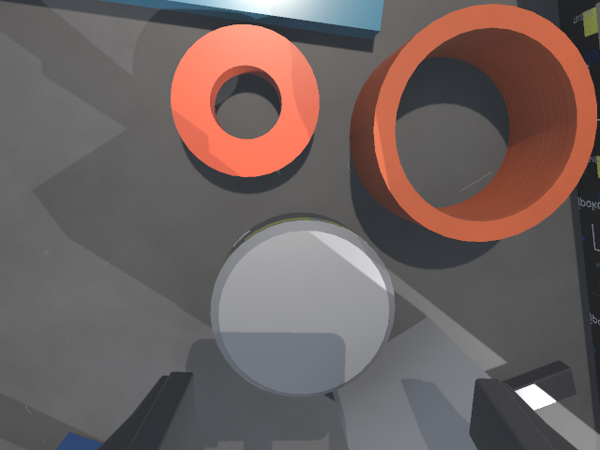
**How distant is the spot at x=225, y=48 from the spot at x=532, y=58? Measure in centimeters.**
13 centimetres.

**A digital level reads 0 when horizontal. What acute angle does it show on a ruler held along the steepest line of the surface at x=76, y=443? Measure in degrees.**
90°.

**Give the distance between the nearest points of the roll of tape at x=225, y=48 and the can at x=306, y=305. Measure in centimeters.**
2 centimetres.

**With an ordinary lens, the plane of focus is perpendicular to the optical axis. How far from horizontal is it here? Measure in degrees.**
10°.

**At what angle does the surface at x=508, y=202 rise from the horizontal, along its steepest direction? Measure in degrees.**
90°.

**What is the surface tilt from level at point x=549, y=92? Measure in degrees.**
90°.

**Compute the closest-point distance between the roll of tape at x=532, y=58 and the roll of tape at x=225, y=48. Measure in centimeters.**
2 centimetres.

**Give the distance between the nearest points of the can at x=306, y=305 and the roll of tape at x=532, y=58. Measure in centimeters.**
2 centimetres.

